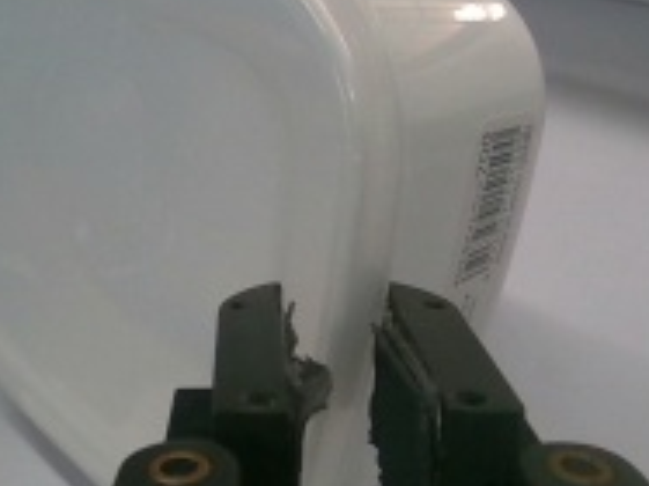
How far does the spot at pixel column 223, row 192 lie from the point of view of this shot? 0.119m.
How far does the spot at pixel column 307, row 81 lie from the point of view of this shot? 0.096m.
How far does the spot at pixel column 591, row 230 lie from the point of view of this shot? 0.197m.
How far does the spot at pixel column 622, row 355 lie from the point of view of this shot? 0.176m.
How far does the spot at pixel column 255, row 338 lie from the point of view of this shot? 0.087m.
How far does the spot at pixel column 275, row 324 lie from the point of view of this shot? 0.091m.
